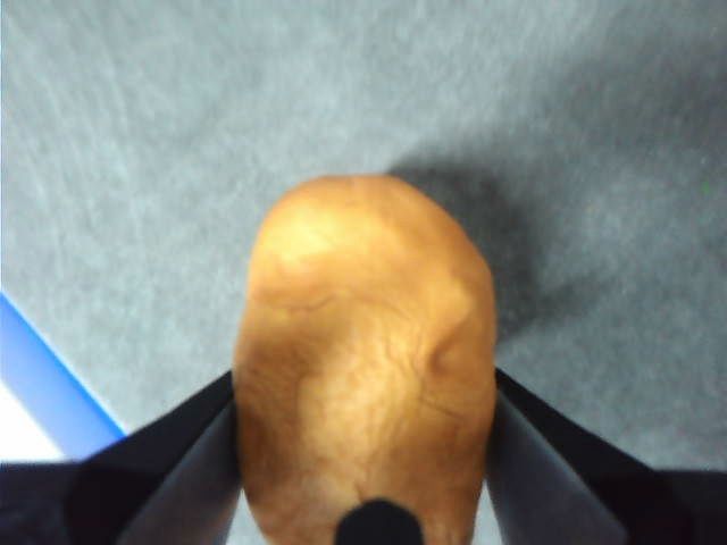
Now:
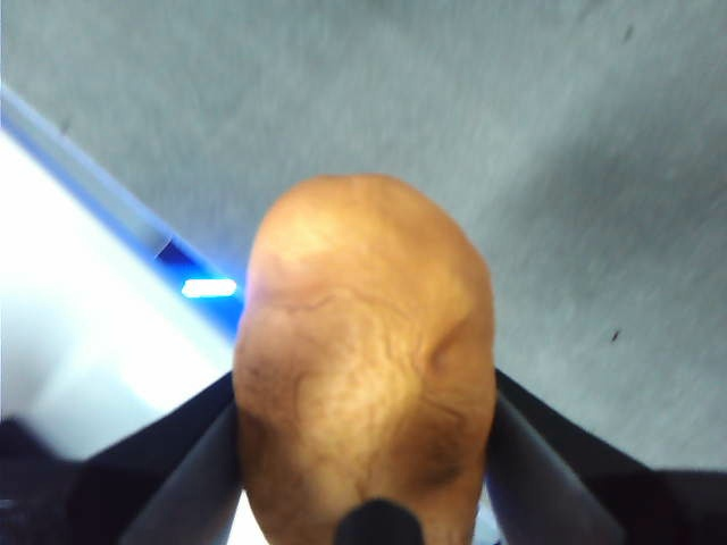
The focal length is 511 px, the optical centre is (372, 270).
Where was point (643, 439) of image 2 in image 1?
out of view
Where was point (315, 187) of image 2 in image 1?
moved
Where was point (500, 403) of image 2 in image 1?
on the gripper
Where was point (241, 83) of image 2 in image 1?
[218, 77]
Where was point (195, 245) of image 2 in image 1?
[100, 385]
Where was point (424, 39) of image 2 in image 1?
[661, 37]
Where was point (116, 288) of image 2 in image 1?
out of view
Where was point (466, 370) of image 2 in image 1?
moved
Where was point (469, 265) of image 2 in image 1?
moved
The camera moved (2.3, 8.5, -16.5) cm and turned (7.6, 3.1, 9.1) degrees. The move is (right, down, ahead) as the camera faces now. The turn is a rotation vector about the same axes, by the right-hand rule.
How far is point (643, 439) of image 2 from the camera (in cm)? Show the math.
In image 1: out of view, so can't triangulate
Depth: about 30.3 cm
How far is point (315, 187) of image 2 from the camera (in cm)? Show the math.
In image 1: it moved, so can't triangulate
Depth: about 9.8 cm
